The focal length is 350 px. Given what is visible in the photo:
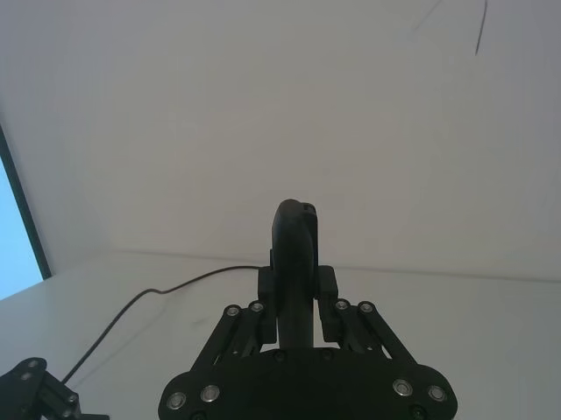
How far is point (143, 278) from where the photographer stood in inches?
24.12

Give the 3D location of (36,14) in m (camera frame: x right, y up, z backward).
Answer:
(-0.432, 0.345, -0.601)

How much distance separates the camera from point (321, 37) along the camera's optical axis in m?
0.464

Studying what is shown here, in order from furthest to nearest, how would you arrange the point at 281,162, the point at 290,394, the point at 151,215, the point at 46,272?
the point at 46,272 > the point at 151,215 > the point at 281,162 > the point at 290,394

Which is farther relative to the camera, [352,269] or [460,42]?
[352,269]

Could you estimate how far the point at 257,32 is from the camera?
1.606 feet

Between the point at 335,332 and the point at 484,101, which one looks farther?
the point at 484,101

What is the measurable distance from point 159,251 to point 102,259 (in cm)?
11.1

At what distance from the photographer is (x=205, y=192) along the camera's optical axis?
1.999 feet

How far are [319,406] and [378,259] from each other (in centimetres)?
48.5

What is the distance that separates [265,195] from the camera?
0.573 m

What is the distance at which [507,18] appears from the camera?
1.289 feet

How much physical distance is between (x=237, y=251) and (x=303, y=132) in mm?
257

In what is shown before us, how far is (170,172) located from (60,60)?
287 mm

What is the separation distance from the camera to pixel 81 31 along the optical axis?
1.917 ft

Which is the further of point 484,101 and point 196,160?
point 196,160

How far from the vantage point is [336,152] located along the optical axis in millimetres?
507

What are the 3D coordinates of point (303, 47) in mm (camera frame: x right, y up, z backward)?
(30, 225, -474)

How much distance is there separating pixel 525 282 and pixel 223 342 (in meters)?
0.515

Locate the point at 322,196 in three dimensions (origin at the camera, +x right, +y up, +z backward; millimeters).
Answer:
(62, 21, -541)

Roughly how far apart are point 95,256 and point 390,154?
0.609 m

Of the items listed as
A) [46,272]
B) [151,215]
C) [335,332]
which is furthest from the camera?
[46,272]

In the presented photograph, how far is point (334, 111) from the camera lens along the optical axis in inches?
19.05
